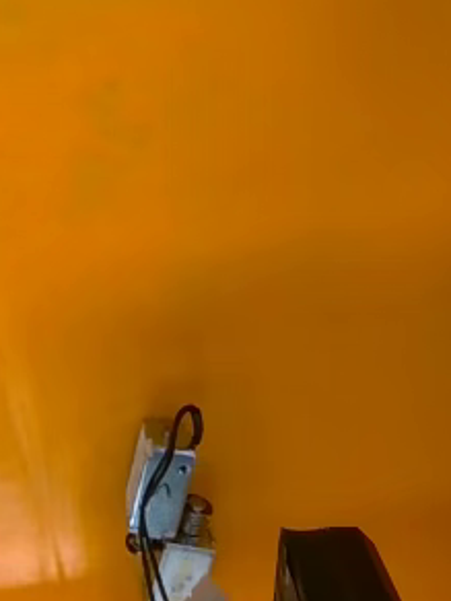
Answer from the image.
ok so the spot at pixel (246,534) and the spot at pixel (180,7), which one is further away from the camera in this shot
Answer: the spot at pixel (246,534)
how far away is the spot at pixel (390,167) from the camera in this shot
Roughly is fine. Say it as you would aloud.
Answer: one hundred fifty-eight millimetres
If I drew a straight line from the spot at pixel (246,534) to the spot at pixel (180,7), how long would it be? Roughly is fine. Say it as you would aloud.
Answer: one hundred fourteen millimetres
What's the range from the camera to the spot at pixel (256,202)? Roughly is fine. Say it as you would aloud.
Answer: one hundred fifty-six millimetres
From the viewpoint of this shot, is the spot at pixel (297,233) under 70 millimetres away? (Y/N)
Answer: N
